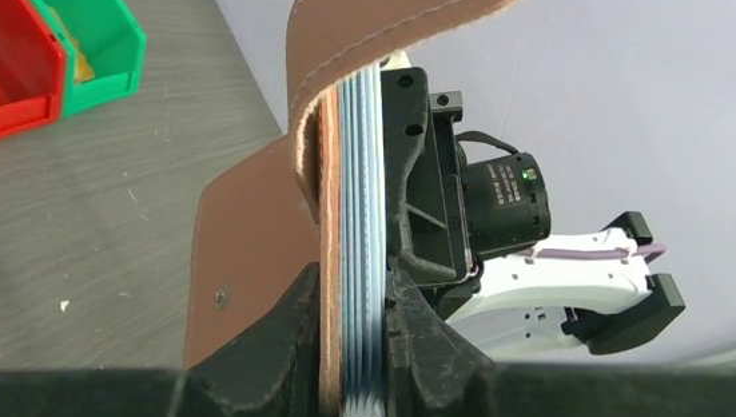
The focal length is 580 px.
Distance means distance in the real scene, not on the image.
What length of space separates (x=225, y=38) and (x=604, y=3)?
57.0cm

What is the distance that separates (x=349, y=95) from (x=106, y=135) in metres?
0.556

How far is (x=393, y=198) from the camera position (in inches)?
8.13

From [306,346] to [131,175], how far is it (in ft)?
1.912

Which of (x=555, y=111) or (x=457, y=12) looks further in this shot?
(x=555, y=111)

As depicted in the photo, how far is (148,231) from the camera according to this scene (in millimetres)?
609

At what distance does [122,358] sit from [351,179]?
0.470 metres

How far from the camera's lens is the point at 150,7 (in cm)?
77.6

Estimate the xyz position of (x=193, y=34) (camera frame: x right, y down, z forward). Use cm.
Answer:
(-25.7, -25.6, 83.9)

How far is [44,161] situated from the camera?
1.736 ft

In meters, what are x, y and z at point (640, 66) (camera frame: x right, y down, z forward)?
(0.378, -0.198, 0.800)

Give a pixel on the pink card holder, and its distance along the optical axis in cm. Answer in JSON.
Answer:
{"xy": [323, 52], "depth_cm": 12.0}

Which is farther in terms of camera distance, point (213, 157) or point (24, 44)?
point (213, 157)

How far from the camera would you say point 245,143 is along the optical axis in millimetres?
846

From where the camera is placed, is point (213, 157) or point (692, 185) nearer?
point (213, 157)

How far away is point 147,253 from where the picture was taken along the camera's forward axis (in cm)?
59.4

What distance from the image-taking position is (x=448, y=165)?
28.4 centimetres

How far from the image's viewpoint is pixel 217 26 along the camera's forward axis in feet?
2.991
